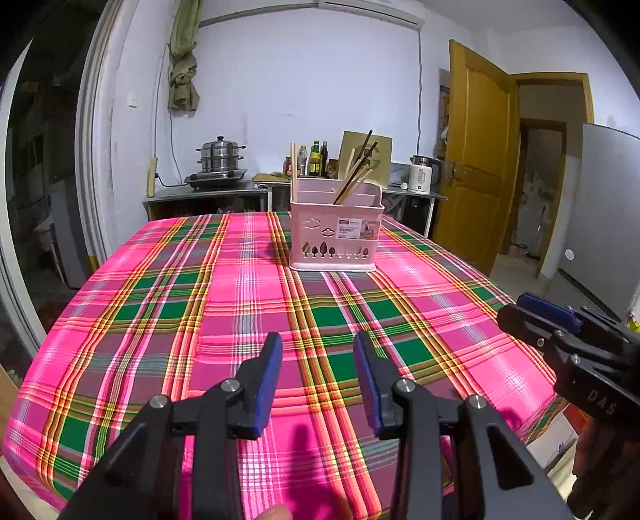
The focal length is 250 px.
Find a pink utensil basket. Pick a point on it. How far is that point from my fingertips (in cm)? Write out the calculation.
Where the fingertips would meet: at (316, 339), depth ≈ 13.1 cm
Pink utensil basket: at (332, 237), depth ≈ 37.3 cm
Forward = object depth − fingertip depth = 37.3 − 13.1 = 24.2 cm
Right of the fingertips ≈ 2.4 cm
Down from the fingertips ≈ -9.2 cm
Distance = √(forward² + right² + down²) = √(24.2² + 2.4² + (-9.2)²) = 26.0 cm
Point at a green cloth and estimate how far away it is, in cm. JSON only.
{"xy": [183, 96], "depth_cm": 112.6}
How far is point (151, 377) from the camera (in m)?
0.180
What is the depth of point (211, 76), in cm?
116.9
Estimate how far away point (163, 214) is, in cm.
125.0
